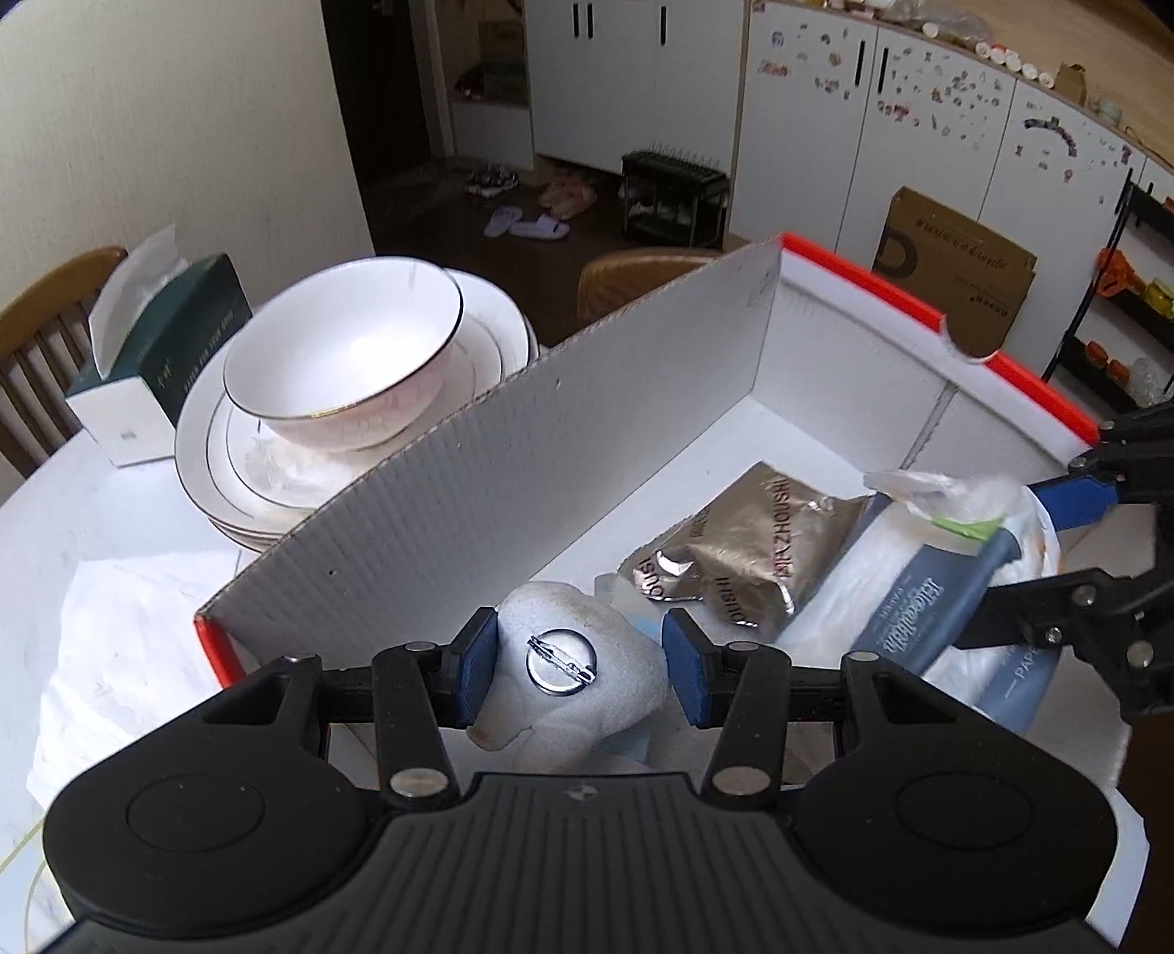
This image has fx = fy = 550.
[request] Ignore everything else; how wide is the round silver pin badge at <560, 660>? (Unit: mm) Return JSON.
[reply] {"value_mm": 17}
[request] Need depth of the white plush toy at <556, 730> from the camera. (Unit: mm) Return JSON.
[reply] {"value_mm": 127}
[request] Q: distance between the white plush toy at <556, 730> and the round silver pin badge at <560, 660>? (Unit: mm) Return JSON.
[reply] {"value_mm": 18}
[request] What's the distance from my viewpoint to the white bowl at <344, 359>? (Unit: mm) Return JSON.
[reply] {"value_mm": 250}
